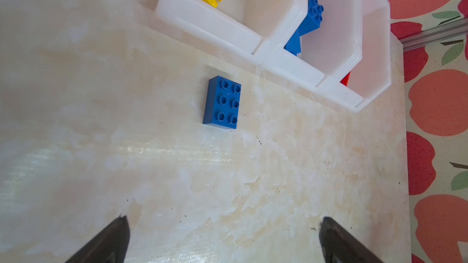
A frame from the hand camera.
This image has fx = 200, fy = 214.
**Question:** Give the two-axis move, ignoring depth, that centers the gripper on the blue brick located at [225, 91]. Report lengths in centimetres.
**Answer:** Right: 0.3 cm / up: 1.3 cm.

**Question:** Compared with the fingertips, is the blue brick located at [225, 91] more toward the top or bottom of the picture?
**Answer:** Top.

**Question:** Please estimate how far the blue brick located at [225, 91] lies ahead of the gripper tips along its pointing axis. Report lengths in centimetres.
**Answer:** ~13.6 cm.

